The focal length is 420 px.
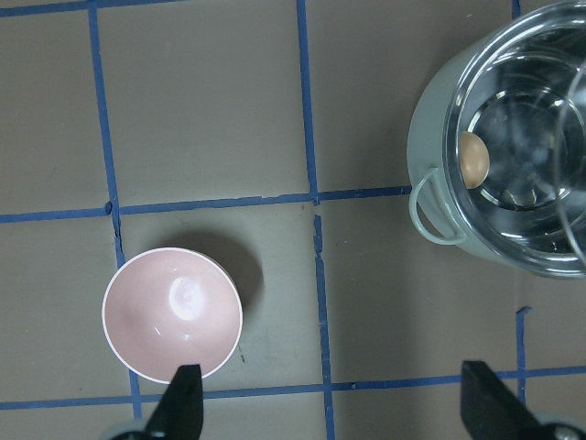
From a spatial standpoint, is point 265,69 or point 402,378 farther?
point 402,378

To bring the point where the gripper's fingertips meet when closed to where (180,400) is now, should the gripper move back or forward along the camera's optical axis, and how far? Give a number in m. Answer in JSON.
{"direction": "back", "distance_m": 0.038}

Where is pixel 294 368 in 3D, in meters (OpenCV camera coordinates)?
(-0.001, 0.181, 0.527)

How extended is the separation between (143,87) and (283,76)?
16.4cm

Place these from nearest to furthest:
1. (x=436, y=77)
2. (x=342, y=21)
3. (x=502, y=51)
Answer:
(x=502, y=51) < (x=436, y=77) < (x=342, y=21)

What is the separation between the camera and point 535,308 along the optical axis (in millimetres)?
516

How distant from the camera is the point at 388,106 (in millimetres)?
494

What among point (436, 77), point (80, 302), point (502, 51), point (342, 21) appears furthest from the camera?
point (80, 302)

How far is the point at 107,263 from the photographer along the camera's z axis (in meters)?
0.52

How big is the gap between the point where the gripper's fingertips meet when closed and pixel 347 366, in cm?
38.8

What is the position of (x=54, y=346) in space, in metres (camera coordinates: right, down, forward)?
(-0.300, 0.156, 0.527)

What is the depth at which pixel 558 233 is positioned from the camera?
1.466ft

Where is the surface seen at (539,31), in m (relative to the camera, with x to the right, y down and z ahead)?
(0.209, -0.163, 0.362)

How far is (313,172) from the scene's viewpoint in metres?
0.50

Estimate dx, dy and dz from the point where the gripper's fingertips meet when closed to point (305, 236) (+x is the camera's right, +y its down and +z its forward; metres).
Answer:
(-0.001, -0.039, 0.350)

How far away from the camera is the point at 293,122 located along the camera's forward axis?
49.7 cm

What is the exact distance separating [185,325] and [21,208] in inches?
9.54

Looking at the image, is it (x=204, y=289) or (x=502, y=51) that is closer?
(x=502, y=51)

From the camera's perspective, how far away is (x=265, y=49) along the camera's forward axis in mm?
489

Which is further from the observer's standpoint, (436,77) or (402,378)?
(402,378)

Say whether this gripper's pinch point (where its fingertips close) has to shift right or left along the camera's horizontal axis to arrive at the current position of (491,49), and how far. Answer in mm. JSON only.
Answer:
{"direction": "right", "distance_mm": 152}

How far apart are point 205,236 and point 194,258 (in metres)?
0.05

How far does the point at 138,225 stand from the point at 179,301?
0.342ft

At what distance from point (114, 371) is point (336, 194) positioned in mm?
352

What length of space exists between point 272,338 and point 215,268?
13.7 centimetres

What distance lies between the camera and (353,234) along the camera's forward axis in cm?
50.9

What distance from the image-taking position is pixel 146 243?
51.3 centimetres
